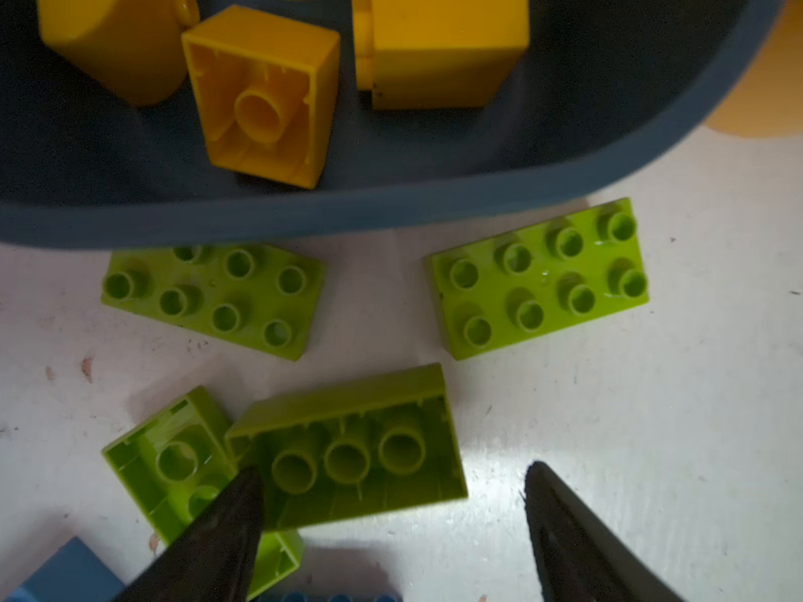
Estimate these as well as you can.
Operator: Along whichever side is longest, how long is the lime green rectangular plastic brick at pixel (525, 283) (cm)?
Robot: 6.4 cm
Operator: What's the minimum gripper opening that fits around the lime green rectangular plastic brick at pixel (525, 283) (cm)?
Robot: 3.1 cm
Operator: Depth estimate for the lime green rectangular plastic brick at pixel (525, 283), please. Measure in cm.
Robot: 10.2 cm
